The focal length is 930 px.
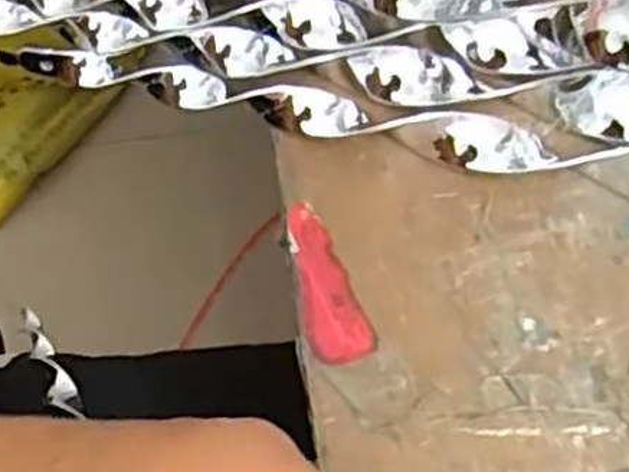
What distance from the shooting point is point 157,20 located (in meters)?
0.290

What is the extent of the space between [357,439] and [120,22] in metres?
0.146

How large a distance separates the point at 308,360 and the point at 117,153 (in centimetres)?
88.1

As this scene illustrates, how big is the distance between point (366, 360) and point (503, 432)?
4.2cm

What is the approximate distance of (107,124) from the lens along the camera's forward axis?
43.25 inches

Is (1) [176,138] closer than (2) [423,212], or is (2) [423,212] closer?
(2) [423,212]

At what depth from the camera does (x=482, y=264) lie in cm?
28.3

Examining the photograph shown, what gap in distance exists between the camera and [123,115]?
1.101 meters

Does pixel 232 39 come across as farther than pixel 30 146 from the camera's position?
No

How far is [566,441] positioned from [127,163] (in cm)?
90.4

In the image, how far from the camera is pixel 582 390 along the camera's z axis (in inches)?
10.75

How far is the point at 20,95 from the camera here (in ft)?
3.390

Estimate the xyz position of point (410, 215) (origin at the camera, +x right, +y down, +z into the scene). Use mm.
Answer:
(29, -6, 287)

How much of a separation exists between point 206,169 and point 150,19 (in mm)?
830

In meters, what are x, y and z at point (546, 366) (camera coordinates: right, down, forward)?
(0.066, 0.037, 0.275)

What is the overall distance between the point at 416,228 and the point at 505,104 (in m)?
0.048

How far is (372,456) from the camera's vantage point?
0.263m

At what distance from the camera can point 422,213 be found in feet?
0.941

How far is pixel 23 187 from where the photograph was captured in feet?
3.348

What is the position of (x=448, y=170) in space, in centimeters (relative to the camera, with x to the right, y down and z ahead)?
(4.1, -2.0, 29.2)

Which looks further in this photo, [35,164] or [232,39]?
[35,164]
